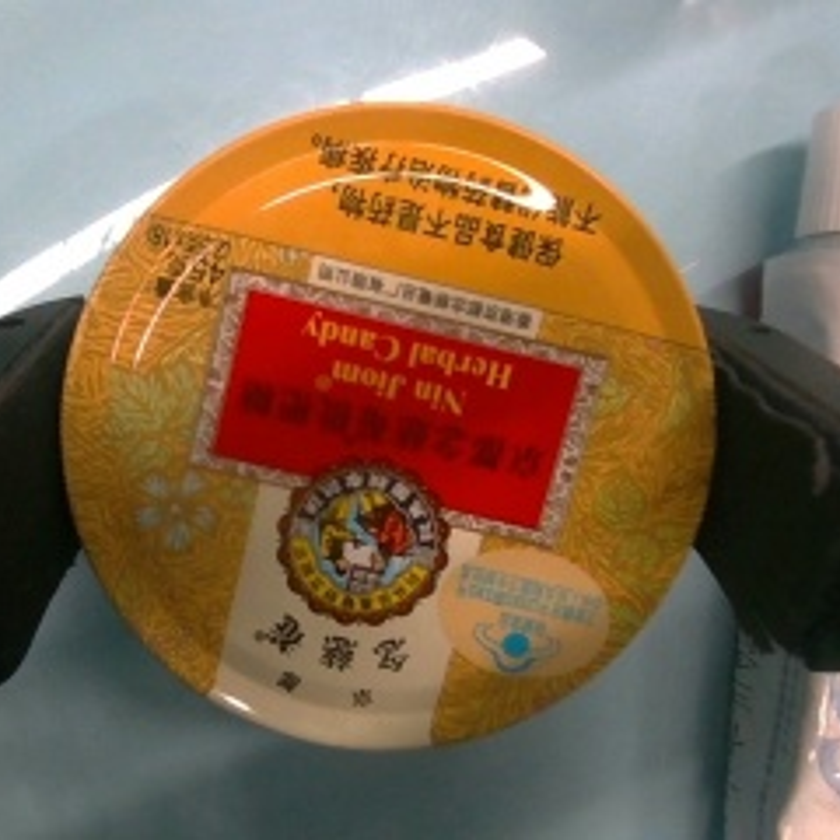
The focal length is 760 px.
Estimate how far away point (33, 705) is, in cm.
10.6
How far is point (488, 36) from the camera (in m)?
0.100
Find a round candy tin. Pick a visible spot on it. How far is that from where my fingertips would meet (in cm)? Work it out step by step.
Where the fingertips would meet: at (355, 387), depth ≈ 10.8 cm
Round candy tin: at (390, 376), depth ≈ 7.5 cm
Ahead = object depth − fingertip depth = 7.5 − 10.8 = -3.3 cm
Right of the fingertips ≈ 0.2 cm
Down from the fingertips ≈ 0.0 cm
Distance = √(ahead² + right² + down²) = √((-3.3)² + 0.2² + 0.0²) = 3.3 cm
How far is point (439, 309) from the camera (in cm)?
7.4
